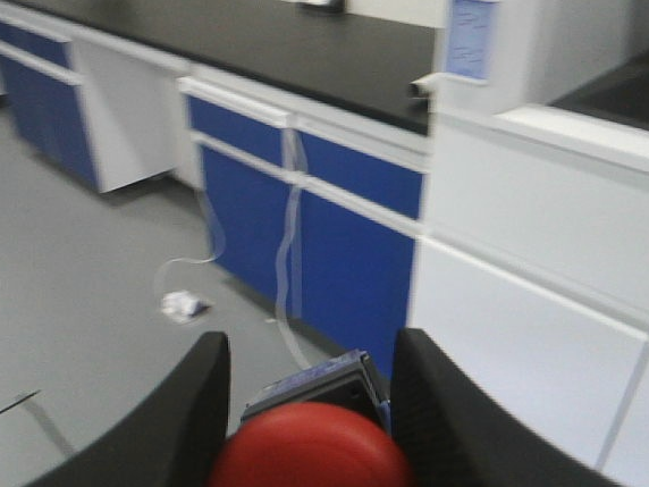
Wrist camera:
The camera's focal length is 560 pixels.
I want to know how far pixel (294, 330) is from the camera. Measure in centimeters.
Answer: about 167.7 centimeters
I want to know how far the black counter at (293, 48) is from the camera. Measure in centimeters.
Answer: about 146.3 centimeters
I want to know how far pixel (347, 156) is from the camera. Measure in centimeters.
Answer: about 120.1 centimeters
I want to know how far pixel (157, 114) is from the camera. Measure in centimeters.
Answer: about 224.6 centimeters
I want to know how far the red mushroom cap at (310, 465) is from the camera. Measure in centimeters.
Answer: about 9.4 centimeters
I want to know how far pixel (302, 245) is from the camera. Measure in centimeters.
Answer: about 145.7 centimeters
